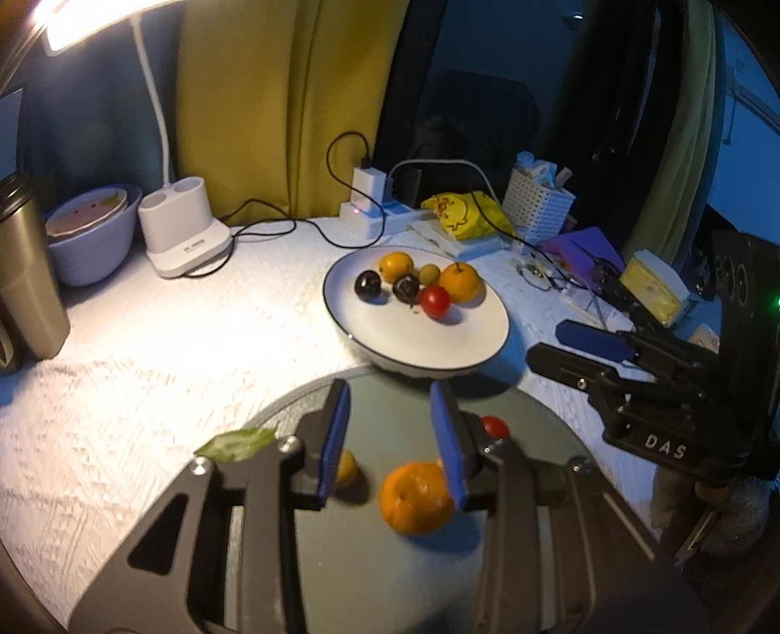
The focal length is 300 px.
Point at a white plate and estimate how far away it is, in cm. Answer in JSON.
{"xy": [399, 337], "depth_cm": 26.1}
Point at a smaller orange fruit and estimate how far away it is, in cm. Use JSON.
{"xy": [415, 503], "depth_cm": 12.9}
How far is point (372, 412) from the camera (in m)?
0.206
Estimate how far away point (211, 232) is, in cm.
30.4
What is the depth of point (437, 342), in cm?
26.6
